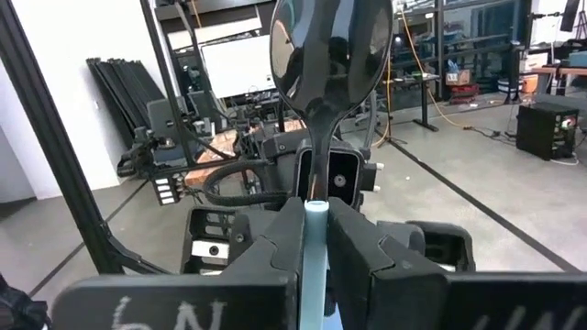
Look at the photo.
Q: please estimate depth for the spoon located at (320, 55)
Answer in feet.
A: Around 0.3 ft.
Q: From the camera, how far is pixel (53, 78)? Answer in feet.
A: Around 12.4 ft.
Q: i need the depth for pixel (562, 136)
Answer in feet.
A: Around 9.3 ft.
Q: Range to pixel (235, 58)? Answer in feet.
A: Around 14.6 ft.
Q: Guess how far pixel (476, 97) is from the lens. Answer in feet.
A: Around 17.5 ft.
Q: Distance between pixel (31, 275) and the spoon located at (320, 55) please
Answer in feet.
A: Around 11.7 ft.
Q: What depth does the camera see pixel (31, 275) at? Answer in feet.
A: Around 8.6 ft.
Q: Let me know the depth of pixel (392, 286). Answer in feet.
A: Around 0.2 ft.
